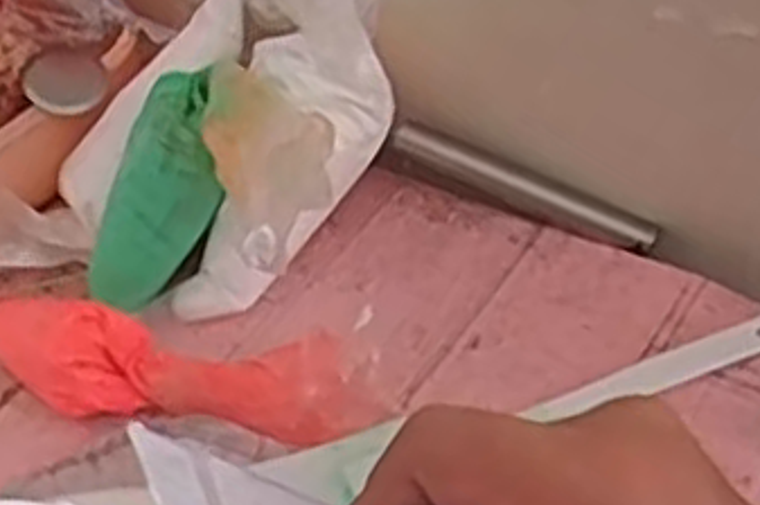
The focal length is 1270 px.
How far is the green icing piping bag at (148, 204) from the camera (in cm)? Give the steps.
Edge pixels: (211, 66), (125, 312)
Actual span ≈ 11.2 cm
Span in pixels = √((211 - 125)² + (312 - 66)²) = 261 px
Depth = focal length × actual span / span in pixels = 1270 × 11.2 / 261 = 54.5 cm
